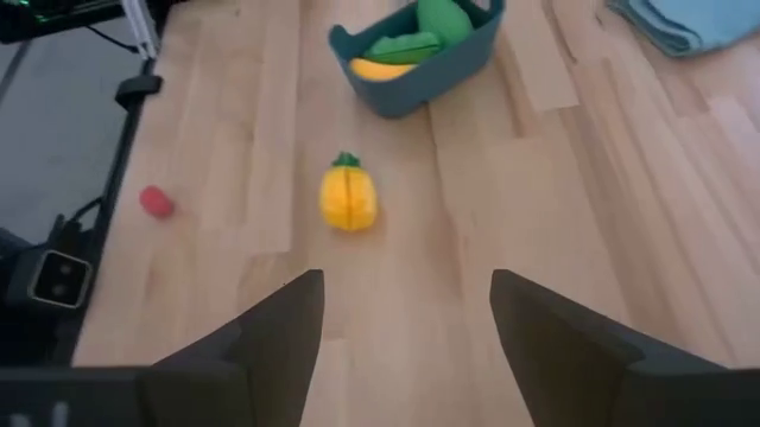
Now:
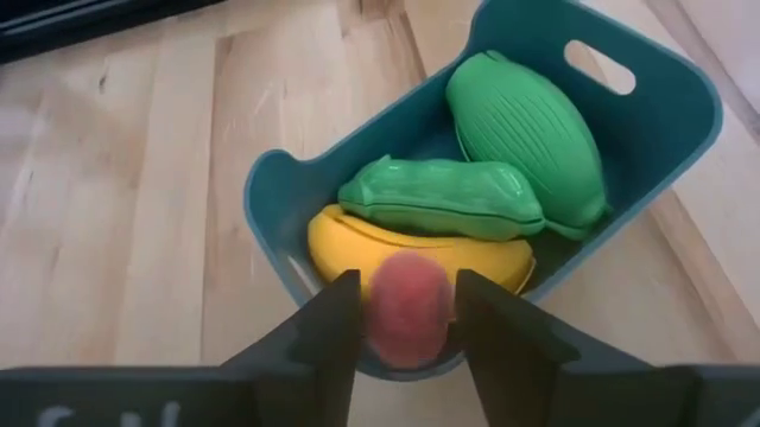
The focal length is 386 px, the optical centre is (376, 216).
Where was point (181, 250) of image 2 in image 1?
[285, 85]
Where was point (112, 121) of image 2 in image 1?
[244, 31]
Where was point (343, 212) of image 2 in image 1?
[365, 56]
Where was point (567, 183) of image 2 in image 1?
[453, 40]
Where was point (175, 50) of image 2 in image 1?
out of view
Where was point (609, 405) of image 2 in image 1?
on the gripper
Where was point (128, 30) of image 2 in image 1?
out of view
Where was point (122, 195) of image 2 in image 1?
[253, 64]
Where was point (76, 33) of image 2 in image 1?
out of view
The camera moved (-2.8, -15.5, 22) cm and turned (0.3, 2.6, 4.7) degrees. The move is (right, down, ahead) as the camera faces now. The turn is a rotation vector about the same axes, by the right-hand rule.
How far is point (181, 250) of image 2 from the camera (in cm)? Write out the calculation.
Match in image 1: (285, 85)
Lens distortion: small
Corrected for the turn = (285, 85) rotated by (-0.3, -2.6, -4.7) degrees = (256, 94)
Parallax in y = 94 - 250 = -156 px
Pixels from centre = 94 - 216 = -122 px
Depth = (focal length * move down - pixels from centre * move ahead) / parallax = (386 * (-15.5) - (-122) * 22) / (-156) = (-5983 - (-2684)) / (-156) = -3299 / (-156) = 21.1 cm
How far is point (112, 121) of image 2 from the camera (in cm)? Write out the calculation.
Match in image 1: (244, 31)
Lens distortion: small
Corrected for the turn = (244, 31) rotated by (-0.3, -2.6, -4.7) degrees = (209, 43)
Parallax in x = 209 - 112 = 97 px
Pixels from centre = 209 - 376 = -167 px
Depth = (focal length * move right - pixels from centre * move ahead) / parallax = (386 * (-2.8) - (-167) * 22) / 97 = (-1080.8 - (-3674)) / 97 = 2593.2 / 97 = 26.7 cm
